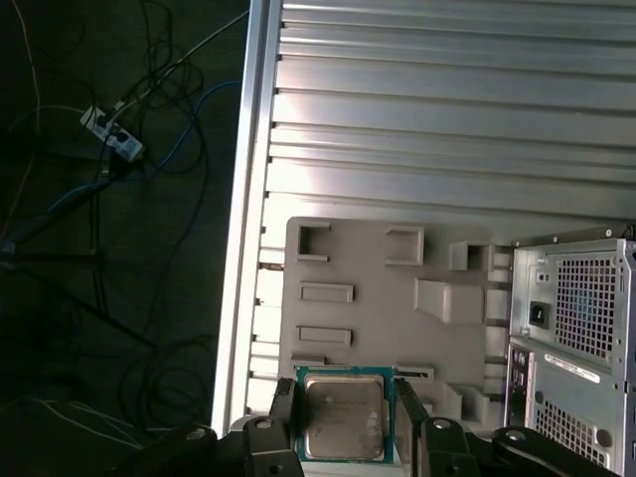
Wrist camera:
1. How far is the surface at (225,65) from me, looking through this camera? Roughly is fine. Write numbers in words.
one hundred thirty-two centimetres
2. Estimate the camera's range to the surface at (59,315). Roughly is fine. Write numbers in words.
one hundred thirty centimetres
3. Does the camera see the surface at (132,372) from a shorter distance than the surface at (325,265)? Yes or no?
no
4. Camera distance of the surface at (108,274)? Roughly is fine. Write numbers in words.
one hundred twenty-nine centimetres
